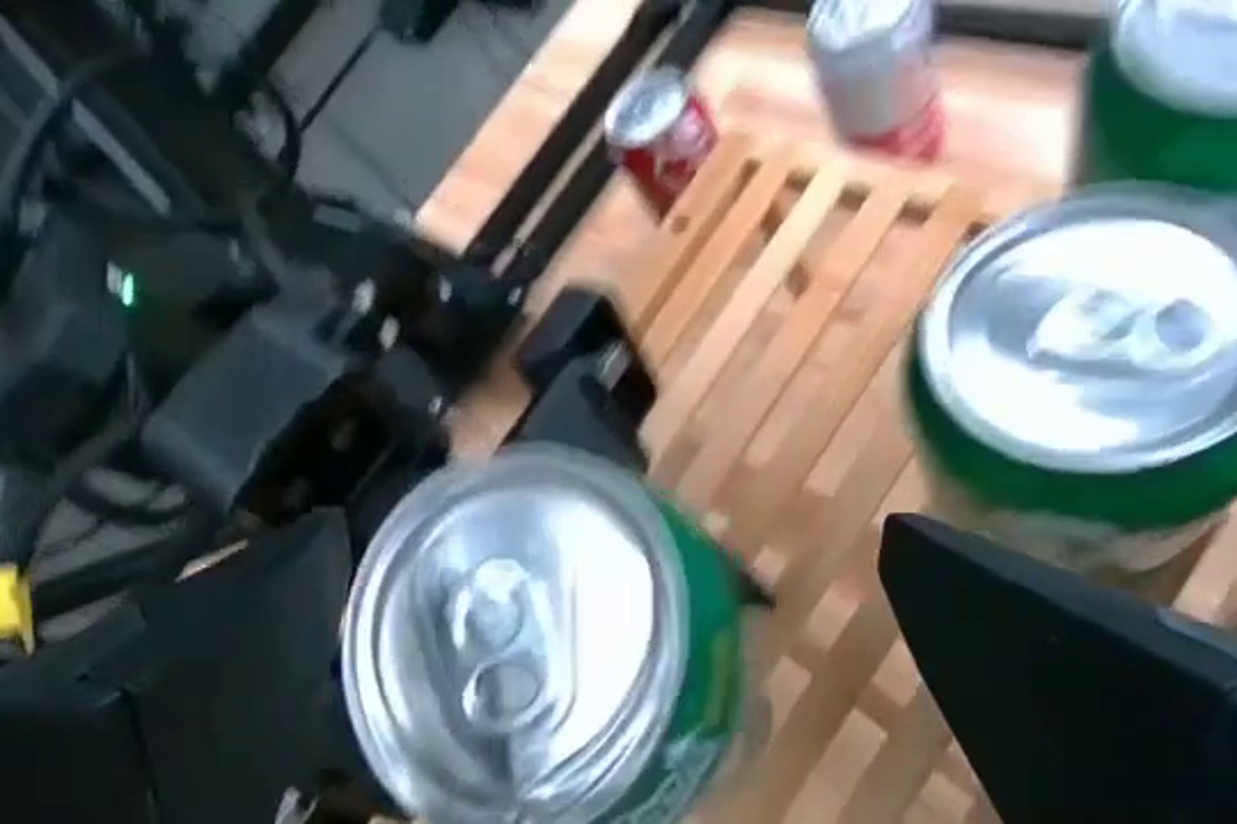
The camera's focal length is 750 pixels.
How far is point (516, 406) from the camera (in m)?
0.567
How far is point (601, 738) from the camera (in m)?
0.109
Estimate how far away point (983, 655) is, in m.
0.085
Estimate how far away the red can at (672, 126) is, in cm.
44.3
